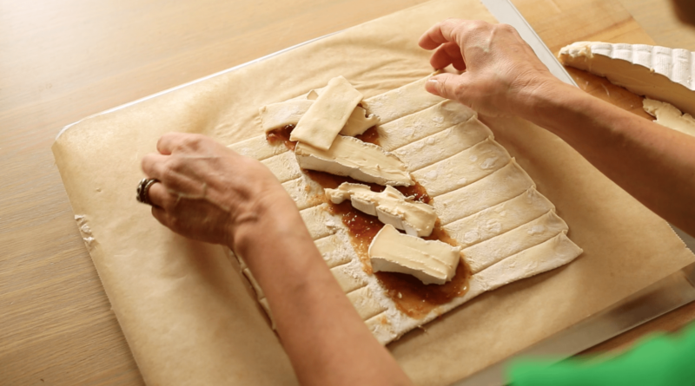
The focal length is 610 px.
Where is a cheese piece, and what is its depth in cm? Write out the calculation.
Position in the image: (354, 161)
Opposite edges: (294, 150), (409, 173)
Span in pixels = √((409 − 294)² + (173 − 150)²) = 117 px
Actual span ≈ 8.5 cm
Depth = focal length × actual span / span in pixels = 610 × 8.5 / 117 = 44.3 cm
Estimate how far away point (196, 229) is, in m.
0.387
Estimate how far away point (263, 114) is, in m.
0.469
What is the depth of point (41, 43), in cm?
52.5
